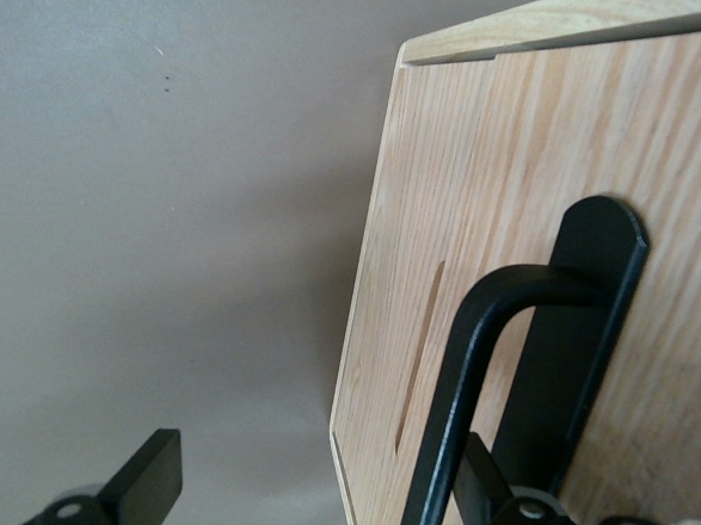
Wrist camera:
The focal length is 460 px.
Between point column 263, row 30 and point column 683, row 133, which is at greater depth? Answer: Point column 263, row 30.
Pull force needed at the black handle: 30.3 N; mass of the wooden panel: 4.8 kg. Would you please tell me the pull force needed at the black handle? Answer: 30.3 N
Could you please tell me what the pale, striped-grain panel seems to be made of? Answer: Light-coloured wood
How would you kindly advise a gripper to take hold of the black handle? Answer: Close the jaws around its raised bar
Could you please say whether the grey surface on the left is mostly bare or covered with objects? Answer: The grey surface is mostly bare, with only a few tiny specks on it.
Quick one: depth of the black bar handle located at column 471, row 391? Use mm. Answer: About 119 millimeters.
